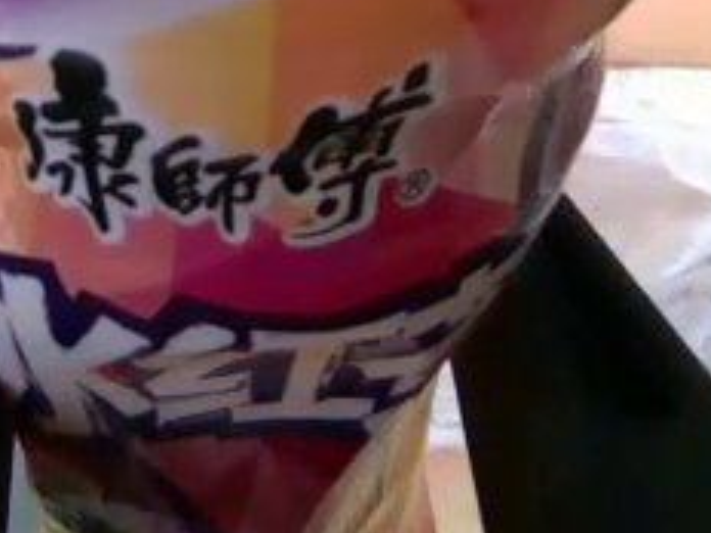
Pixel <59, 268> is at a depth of 67 millimetres.
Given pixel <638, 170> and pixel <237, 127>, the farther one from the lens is pixel <638, 170>.
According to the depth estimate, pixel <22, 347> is 75 millimetres from the camera.
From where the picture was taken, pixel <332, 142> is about 62 millimetres away.
